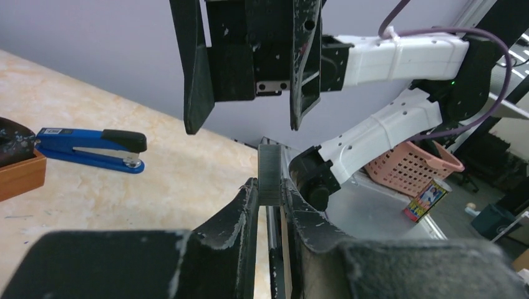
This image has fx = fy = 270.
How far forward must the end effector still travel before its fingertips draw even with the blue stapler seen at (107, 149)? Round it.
approximately 19 cm

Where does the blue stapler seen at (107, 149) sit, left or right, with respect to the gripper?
left

